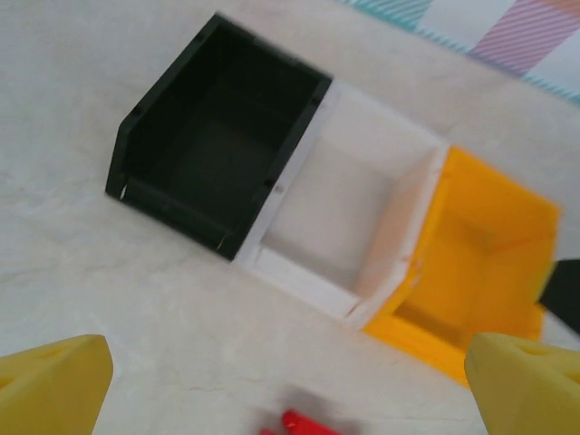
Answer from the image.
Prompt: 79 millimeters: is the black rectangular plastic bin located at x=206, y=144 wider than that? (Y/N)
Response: Y

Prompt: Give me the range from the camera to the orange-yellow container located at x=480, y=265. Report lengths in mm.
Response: roughly 377 millimeters

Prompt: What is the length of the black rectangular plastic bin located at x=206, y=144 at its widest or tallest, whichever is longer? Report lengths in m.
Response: roughly 0.186 meters

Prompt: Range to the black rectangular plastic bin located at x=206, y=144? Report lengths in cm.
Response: roughly 35.4 centimeters

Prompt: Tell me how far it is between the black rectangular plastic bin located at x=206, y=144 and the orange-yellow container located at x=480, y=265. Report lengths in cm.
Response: roughly 31.4 centimeters

